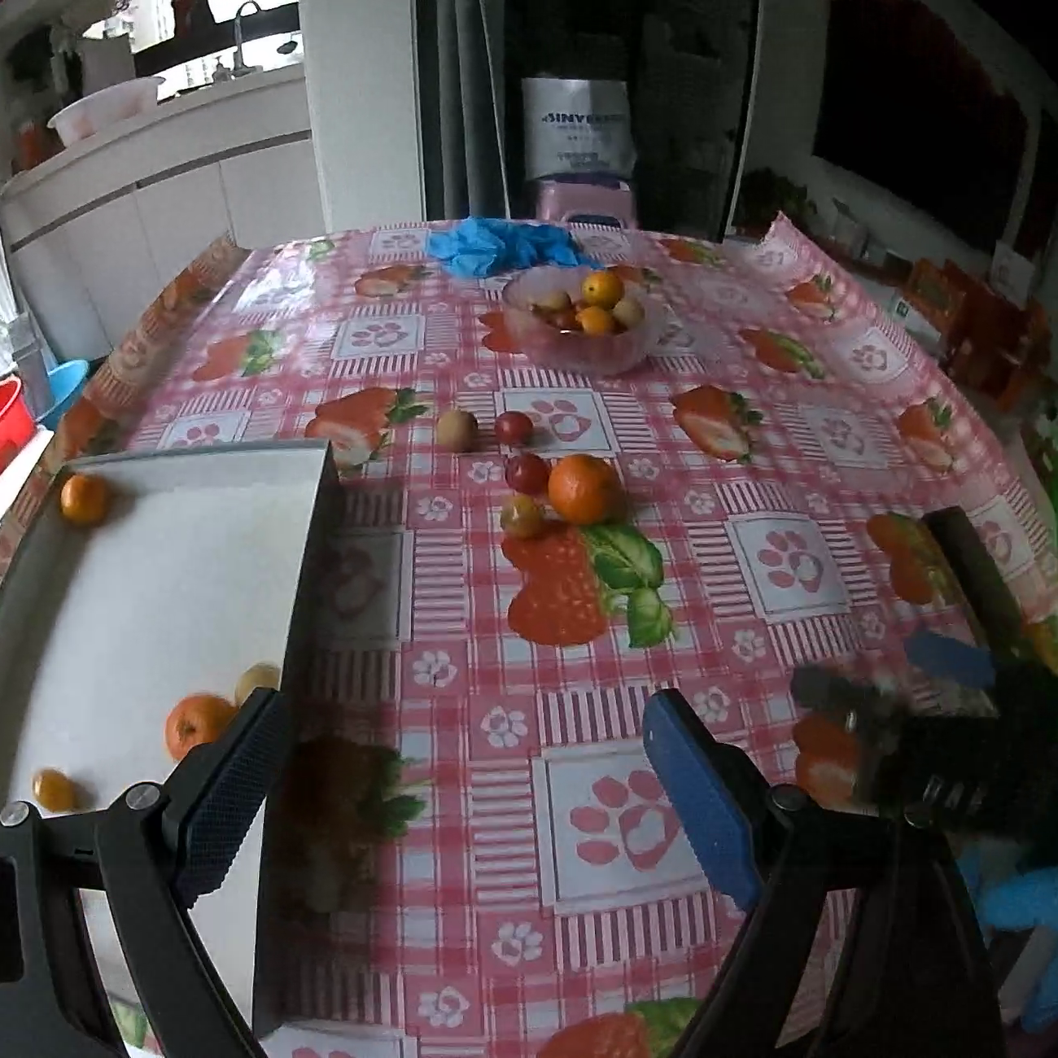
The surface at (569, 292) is 31 millimeters above the table.
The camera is 213 millimeters above the table.
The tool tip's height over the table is 86 millimeters.
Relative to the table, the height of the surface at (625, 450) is 0 millimeters.
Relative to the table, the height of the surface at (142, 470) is 25 millimeters.
